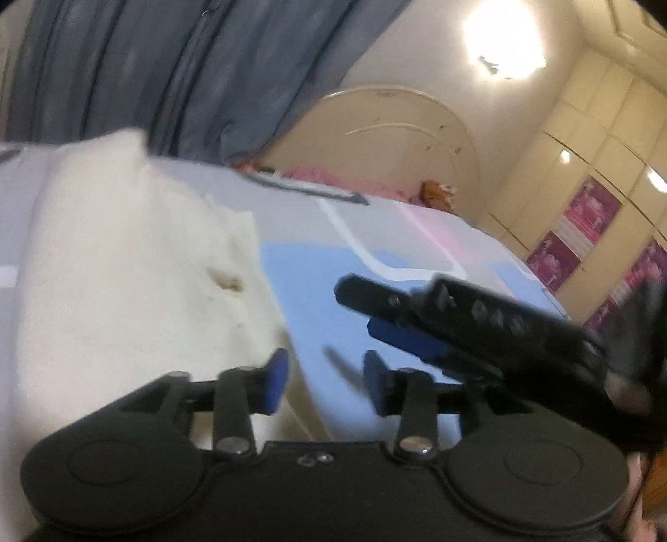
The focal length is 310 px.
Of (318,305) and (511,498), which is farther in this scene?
(318,305)

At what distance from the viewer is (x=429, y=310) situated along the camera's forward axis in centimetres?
12.0

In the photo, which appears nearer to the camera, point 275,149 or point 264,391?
point 264,391

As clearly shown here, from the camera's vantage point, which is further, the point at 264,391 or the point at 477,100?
the point at 477,100

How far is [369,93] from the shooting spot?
1.23 m

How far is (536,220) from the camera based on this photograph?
2032 mm

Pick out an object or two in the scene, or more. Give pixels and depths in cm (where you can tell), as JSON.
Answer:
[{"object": "cream garment", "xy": [133, 259]}, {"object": "patterned sheet", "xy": [316, 292], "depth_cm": 27.3}, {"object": "cream arched headboard", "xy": [400, 138], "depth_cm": 148.1}]

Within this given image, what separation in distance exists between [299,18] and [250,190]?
3.167 feet

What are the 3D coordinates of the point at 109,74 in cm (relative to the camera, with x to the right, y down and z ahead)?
(-72.5, -70.4, 66.3)

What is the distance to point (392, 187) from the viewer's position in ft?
5.60

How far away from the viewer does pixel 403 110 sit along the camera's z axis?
1.37 meters

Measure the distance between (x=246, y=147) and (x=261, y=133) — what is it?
0.08m

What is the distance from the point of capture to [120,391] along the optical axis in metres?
0.13

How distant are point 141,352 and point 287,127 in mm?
1146

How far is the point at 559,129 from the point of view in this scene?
69.30 inches

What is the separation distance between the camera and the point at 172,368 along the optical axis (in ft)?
0.51

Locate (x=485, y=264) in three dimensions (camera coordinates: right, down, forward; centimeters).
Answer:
(33.4, -4.0, 58.5)

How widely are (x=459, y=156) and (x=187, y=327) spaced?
2.03 meters
